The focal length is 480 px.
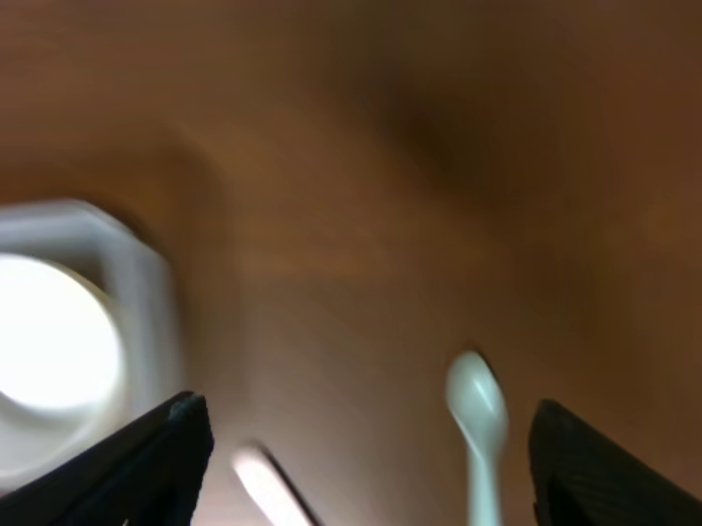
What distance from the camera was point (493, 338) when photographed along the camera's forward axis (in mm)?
340

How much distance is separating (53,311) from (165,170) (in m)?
0.119

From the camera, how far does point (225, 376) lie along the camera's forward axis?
0.329 meters

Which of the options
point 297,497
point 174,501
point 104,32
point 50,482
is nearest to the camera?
point 50,482

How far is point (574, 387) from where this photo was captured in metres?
0.339

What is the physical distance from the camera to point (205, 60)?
0.347 m

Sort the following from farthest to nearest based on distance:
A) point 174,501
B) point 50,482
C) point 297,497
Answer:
point 297,497 > point 174,501 > point 50,482

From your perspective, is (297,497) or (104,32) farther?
(104,32)

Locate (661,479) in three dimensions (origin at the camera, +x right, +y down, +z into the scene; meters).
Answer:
(0.042, 0.029, 0.062)

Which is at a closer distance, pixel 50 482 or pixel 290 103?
pixel 50 482

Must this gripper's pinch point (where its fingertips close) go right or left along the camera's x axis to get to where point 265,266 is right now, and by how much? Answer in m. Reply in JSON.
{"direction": "left", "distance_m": 0.062}

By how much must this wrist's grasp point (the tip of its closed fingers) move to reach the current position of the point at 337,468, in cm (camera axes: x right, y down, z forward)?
(-1.2, 10.7, 23.2)

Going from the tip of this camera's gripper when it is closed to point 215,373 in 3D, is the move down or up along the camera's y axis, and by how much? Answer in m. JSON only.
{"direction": "down", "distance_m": 0.041}

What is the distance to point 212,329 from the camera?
0.331m

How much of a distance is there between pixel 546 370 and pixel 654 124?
0.687 ft

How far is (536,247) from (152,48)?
0.316 m

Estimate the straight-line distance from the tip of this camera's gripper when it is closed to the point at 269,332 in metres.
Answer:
0.246

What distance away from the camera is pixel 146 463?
72mm

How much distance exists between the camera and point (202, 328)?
33.1 cm

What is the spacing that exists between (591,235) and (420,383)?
0.555ft

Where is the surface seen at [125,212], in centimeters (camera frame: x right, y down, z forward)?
(-15.8, -3.5, 33.5)

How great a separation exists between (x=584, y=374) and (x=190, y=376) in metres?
0.280

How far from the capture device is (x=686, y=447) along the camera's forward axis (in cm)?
33.9

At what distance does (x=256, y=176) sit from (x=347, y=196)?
2.62 inches

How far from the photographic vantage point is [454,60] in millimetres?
356

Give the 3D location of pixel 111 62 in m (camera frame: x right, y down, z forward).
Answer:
(-0.172, -0.145, 0.343)
